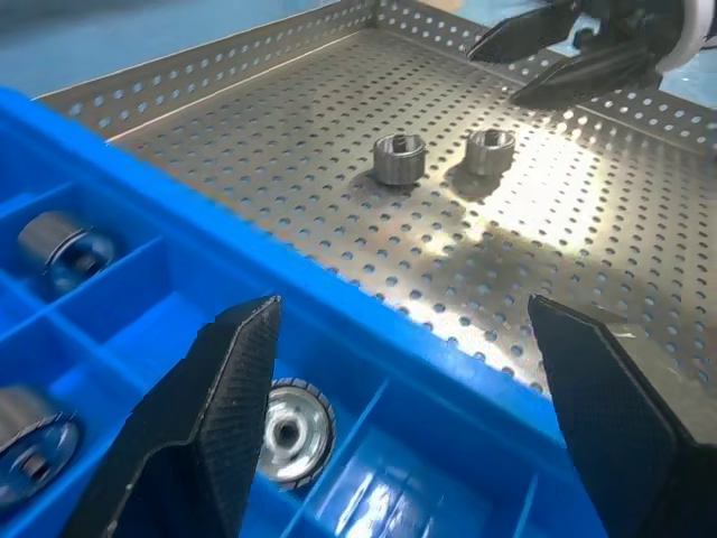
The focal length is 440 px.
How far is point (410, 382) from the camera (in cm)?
14.6
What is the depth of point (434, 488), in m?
0.161
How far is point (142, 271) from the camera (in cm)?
18.2
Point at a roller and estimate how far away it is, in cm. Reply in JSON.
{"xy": [292, 417], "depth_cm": 14.7}
